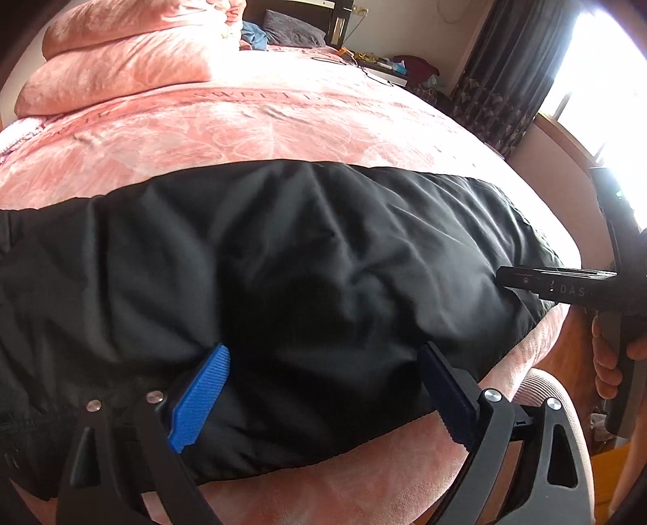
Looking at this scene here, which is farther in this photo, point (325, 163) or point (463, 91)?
point (463, 91)

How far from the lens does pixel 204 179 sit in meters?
0.136

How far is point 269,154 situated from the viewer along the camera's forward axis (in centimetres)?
23.6

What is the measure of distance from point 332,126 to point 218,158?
0.191m

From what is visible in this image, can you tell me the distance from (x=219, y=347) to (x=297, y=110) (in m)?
0.379

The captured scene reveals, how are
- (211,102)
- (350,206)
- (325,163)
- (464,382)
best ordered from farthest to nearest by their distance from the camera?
(211,102) > (325,163) > (350,206) > (464,382)

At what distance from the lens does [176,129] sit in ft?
0.768

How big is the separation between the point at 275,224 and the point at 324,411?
99 mm

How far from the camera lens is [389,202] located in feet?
0.566

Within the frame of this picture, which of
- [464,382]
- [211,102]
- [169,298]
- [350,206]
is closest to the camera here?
[464,382]

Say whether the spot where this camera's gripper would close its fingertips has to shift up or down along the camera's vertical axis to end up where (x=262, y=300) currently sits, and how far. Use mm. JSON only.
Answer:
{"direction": "up", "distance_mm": 22}

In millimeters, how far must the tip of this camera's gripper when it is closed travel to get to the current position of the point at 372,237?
65

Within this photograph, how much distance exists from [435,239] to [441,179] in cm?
12.8

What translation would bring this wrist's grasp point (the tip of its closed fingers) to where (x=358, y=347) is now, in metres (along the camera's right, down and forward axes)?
(0.017, -0.001, -0.019)

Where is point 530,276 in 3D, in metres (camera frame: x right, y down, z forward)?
(0.168, 0.002, 0.149)

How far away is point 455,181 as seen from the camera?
0.833 feet

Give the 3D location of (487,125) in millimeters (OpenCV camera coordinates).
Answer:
(1601, -1456, 1704)

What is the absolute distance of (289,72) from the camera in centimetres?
53.9

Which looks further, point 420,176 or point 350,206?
point 420,176

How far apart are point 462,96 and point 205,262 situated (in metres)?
2.920

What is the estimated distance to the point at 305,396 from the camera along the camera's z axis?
0.100 m

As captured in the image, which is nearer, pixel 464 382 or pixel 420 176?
pixel 464 382

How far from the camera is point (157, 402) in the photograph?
0.060 metres

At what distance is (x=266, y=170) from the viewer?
0.154m

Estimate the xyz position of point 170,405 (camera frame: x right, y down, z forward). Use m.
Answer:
(-0.050, 0.042, 0.061)

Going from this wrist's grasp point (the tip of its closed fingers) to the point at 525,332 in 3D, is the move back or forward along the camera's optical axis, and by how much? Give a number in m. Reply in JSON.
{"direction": "forward", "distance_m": 0.021}

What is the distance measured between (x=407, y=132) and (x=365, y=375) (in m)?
0.449
